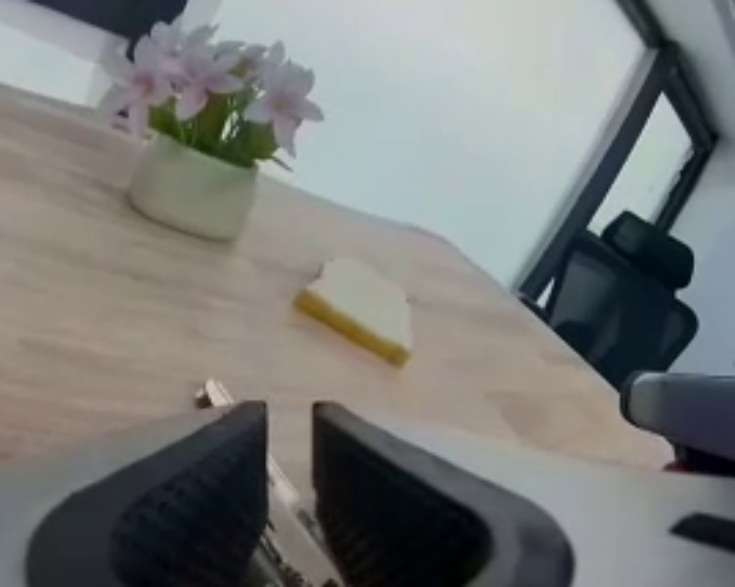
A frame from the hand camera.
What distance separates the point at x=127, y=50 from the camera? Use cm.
~65.6 centimeters
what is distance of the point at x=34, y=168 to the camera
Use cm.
~28.5 centimeters
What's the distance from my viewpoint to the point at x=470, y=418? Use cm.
~36.1 centimeters
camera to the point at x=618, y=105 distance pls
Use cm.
~150.6 centimeters
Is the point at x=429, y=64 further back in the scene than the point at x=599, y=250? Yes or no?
no
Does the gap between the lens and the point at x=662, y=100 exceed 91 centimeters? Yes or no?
yes
